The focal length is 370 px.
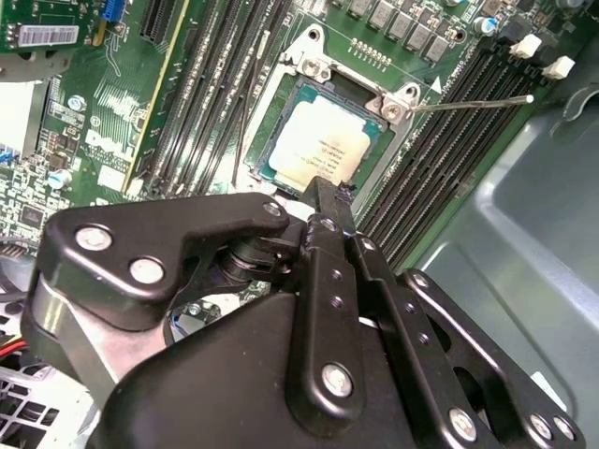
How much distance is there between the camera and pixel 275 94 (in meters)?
0.186

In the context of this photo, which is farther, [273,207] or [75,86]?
[75,86]

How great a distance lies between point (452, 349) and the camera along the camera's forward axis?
101 mm

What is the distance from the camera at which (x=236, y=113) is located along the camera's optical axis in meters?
0.190

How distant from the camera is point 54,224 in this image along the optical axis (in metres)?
0.066

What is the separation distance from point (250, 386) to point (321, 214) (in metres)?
0.077

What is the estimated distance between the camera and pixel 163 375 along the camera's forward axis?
5.5cm

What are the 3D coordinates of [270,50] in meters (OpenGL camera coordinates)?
(-0.013, 0.083, -0.177)

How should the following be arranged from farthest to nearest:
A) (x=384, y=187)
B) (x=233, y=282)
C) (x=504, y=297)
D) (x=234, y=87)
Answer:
(x=384, y=187) → (x=234, y=87) → (x=504, y=297) → (x=233, y=282)

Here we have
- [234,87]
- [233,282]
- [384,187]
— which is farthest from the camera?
[384,187]

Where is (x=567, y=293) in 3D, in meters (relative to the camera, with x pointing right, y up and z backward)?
(0.101, -0.027, -0.138)

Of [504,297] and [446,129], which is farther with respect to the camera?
[446,129]

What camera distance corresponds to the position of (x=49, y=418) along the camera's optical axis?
8.63 inches

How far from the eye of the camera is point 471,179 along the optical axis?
0.207 meters

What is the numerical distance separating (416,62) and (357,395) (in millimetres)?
167

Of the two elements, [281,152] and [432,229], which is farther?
[432,229]

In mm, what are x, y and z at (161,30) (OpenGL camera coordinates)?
(-62, 87, -167)

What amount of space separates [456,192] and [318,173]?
8.0cm

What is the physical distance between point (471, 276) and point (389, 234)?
52mm

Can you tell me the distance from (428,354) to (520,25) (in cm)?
15.5

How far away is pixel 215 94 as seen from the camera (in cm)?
18.4

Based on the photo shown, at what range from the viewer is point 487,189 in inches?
8.13

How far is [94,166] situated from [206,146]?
0.213 ft
